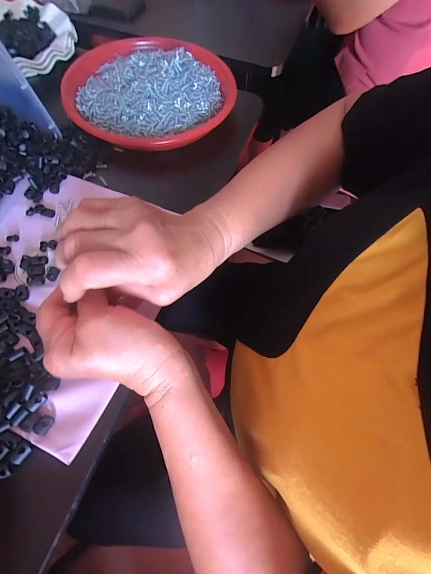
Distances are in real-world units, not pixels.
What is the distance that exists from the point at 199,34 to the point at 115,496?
0.936 m

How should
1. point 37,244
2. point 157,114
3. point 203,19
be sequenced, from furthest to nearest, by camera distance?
point 203,19, point 157,114, point 37,244

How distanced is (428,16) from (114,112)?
1.969 feet

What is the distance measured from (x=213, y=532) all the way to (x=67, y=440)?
0.445 feet

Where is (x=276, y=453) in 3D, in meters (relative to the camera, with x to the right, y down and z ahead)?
(0.044, 0.117, 0.189)

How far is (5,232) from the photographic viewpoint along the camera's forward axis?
1.056 feet

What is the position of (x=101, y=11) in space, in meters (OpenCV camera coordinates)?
(-0.204, -0.498, 0.523)

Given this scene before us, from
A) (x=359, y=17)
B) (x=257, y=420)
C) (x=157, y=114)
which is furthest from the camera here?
(x=359, y=17)

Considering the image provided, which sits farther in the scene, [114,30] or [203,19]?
[203,19]

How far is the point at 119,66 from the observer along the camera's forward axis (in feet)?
1.353

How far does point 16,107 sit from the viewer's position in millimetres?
344

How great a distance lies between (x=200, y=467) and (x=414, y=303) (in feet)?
0.592

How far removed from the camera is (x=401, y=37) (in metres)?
0.558

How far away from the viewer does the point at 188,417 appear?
0.201 m

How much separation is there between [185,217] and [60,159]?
0.738ft

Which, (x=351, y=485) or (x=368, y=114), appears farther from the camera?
(x=368, y=114)

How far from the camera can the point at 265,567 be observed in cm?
18.4

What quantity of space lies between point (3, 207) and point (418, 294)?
16.24 inches

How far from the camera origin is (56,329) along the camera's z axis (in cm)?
20.3

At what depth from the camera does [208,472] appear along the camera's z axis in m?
0.197

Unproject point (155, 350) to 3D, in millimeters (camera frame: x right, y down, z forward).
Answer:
(-43, 48, 202)

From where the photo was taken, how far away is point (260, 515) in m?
0.201

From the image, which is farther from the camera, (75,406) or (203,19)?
(203,19)
